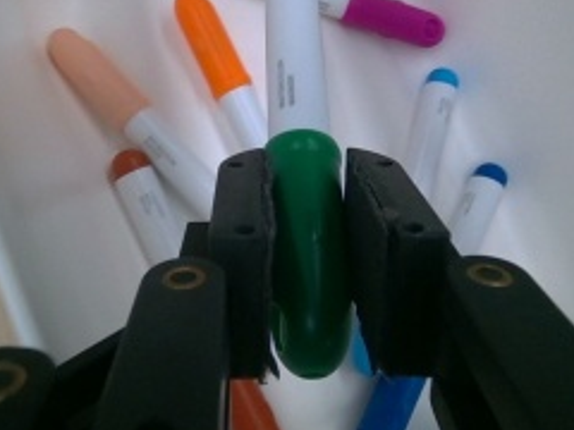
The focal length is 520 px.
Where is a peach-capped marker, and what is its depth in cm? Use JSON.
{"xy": [106, 89], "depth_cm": 21.5}
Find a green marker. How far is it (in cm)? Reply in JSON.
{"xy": [309, 321], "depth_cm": 9.0}
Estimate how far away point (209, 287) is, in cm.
6.9
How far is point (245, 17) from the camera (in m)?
0.23
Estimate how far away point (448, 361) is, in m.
0.07
